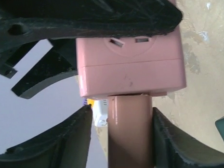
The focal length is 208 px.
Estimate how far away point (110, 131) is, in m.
0.117
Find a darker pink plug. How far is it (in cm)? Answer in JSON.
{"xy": [129, 134], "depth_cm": 11.5}
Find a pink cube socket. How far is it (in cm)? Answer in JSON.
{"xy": [131, 63], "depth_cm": 11.1}
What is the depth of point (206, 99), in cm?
35.4
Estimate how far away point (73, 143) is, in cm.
9.7
